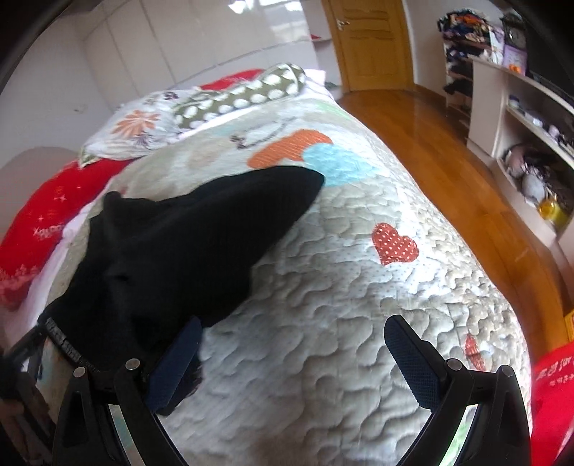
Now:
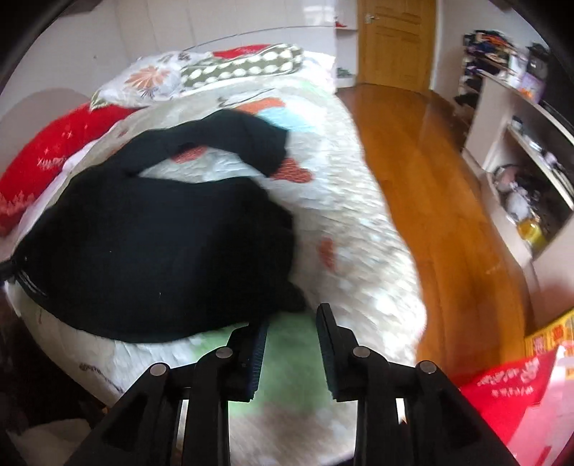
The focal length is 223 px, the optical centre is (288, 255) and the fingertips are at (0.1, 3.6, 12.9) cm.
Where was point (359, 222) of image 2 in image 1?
[475, 294]
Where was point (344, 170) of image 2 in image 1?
[432, 223]
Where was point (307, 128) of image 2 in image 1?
[373, 170]
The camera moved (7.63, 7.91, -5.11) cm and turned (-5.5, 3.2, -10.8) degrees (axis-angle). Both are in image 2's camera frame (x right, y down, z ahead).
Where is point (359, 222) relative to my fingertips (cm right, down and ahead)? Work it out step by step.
Same point in image 1: (475, 294)
Lens distortion: too large to triangulate
Depth: about 20.1 cm
Right of the camera: about 6.8 cm
Down from the camera: about -3.1 cm
Offset = (right, down, depth) - fingertips = (6.8, -3.1, 20.1) - (0.1, 3.6, 12.9) = (6.7, -6.7, 7.2) cm
Between the fingers? no
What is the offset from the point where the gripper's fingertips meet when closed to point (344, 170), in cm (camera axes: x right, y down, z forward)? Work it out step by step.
Same point in image 1: (432, 223)
Lens distortion: too large to triangulate
Depth: about 25.4 cm
Right of the camera: about 7.0 cm
Down from the camera: about -10.4 cm
Offset = (right, down, depth) - fingertips = (7.0, -10.4, 25.4) - (0.1, 3.6, 12.9) = (6.9, -14.0, 12.5) cm
Between the fingers? no
